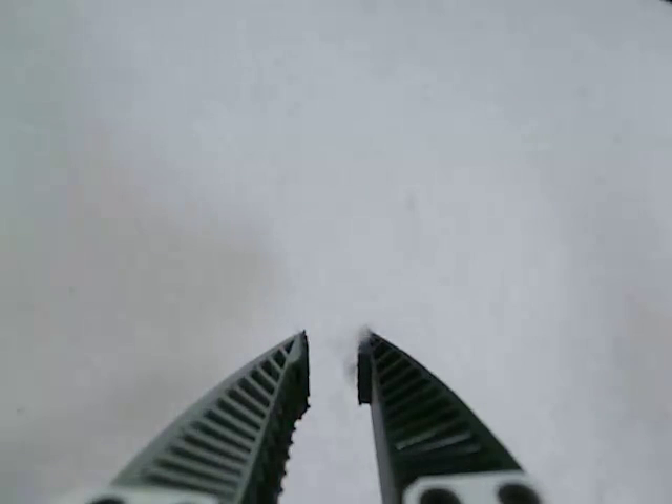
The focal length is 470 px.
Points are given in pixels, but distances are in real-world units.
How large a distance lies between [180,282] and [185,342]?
0.85 inches

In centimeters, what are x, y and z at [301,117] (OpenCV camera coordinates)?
(-1.4, -5.6, 19.6)

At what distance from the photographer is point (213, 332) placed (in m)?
0.17

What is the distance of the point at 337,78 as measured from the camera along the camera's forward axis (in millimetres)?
203

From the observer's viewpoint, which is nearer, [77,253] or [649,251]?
[77,253]

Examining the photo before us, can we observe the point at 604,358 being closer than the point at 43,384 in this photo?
No

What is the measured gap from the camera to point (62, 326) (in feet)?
0.54

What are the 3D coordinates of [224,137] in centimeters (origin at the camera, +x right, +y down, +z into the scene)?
(-4.4, -4.6, 18.8)

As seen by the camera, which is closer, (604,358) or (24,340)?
(24,340)

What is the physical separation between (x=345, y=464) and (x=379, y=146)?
0.408 ft

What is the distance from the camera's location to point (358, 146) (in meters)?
0.20

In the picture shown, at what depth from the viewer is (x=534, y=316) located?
193 mm

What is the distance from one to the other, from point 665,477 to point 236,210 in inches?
7.80

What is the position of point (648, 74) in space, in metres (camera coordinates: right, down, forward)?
(0.152, -0.087, 0.230)

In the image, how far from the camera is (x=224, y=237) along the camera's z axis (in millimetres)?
179

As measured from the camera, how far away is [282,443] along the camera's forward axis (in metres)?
0.10

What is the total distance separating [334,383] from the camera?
0.569 ft

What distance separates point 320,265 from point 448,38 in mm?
122

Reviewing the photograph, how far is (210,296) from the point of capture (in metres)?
0.17

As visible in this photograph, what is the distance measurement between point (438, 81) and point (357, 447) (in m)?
0.16

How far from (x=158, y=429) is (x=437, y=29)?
201 millimetres
